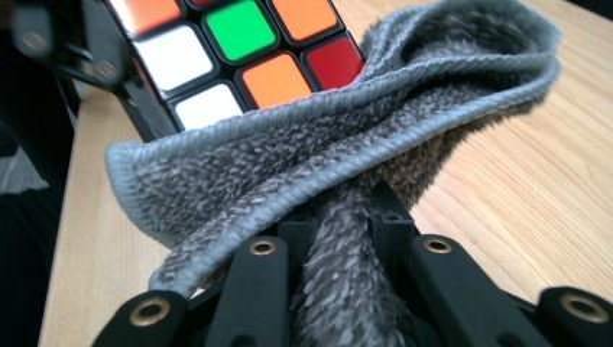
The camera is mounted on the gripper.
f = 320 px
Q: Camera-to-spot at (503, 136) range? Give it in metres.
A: 0.250 m
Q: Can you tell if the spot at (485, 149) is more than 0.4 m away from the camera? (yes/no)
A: No
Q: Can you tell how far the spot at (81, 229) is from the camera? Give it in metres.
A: 0.190 m
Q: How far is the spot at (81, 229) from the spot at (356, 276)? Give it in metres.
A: 0.194 m
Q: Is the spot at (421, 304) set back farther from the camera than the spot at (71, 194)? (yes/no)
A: No
